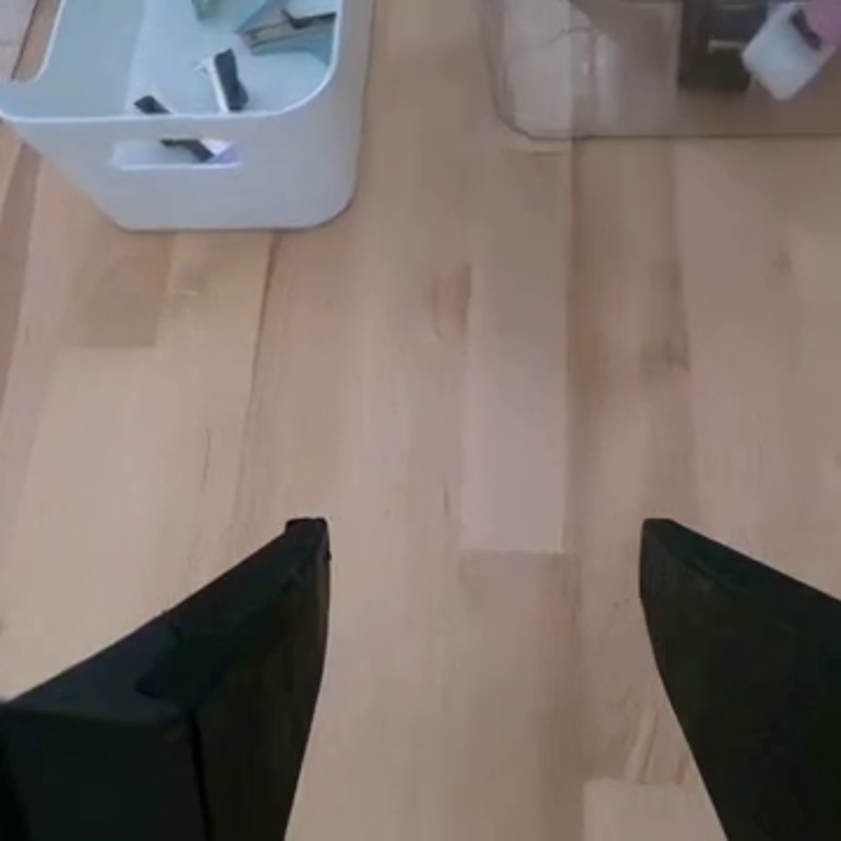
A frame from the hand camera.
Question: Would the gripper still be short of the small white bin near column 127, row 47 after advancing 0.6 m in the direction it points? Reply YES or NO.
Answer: NO

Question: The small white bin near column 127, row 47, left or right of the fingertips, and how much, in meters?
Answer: Something like 0.160 m to the left.

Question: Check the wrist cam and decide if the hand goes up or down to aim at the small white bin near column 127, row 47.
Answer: It's up.

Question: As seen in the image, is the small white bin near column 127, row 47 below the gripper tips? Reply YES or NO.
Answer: NO.

